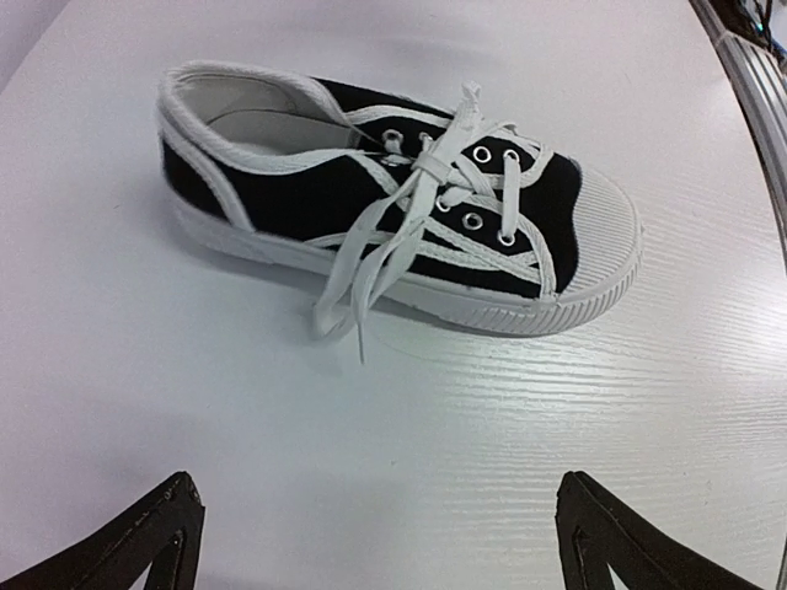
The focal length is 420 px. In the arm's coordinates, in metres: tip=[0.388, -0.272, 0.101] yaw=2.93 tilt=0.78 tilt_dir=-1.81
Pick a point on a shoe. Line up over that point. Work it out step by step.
Shoe: pixel (369, 209)
Going straight down, the gripper lands at: (375, 469)
Offset right in the image ≈ -0.003 m
Offset up in the image ≈ 0.102 m
Image right, in the arm's axes = (cos(yaw), sin(yaw)) = (cos(2.93), sin(2.93)) = (-0.978, 0.210)
Image up, in the arm's axes = (-sin(yaw), cos(yaw)) = (-0.210, -0.978)
Move = offset right * image right + offset up * image up = -0.003 * (-0.978, 0.210) + 0.102 * (-0.210, -0.978) = (-0.018, -0.100) m
New position = tip + move = (0.388, -0.272) + (-0.018, -0.100) = (0.370, -0.372) m
Length of the move = sqrt((-0.018)^2 + (-0.100)^2) = 0.102 m
Lined up before moving (within 0.02 m)? 0.102 >= 0.02, so no
